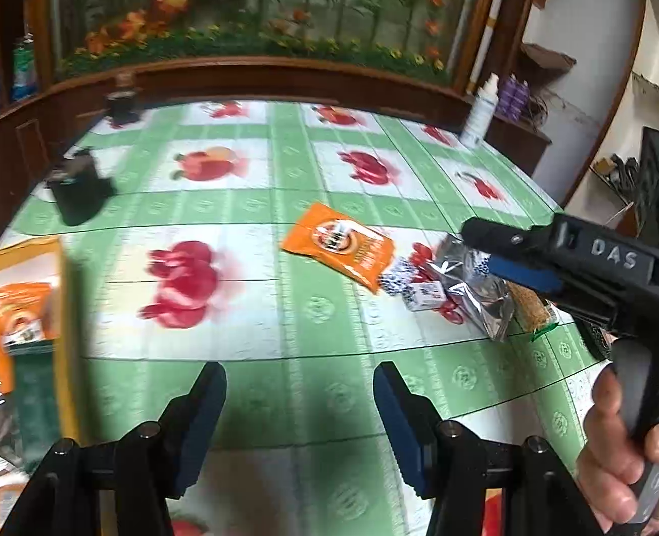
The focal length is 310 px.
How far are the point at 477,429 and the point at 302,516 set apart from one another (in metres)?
0.135

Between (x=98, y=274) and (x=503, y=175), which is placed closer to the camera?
(x=98, y=274)

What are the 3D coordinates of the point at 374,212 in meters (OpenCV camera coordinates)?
(0.049, -0.060, 0.331)

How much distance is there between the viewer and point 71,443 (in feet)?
0.173

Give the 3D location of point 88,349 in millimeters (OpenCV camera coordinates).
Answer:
(-169, 56, 165)

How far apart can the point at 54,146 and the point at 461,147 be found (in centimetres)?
151.3

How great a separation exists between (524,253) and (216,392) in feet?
0.499

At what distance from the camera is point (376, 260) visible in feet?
0.864

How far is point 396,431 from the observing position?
8.8 centimetres

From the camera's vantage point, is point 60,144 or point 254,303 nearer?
point 254,303

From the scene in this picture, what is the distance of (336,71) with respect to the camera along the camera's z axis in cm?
105.1

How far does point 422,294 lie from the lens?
9.49 inches

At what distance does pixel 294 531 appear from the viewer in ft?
0.405

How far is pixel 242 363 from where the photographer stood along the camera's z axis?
0.622 ft

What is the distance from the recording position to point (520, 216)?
1.407 ft

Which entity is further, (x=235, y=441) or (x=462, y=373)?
(x=462, y=373)

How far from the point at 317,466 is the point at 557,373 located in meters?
0.244
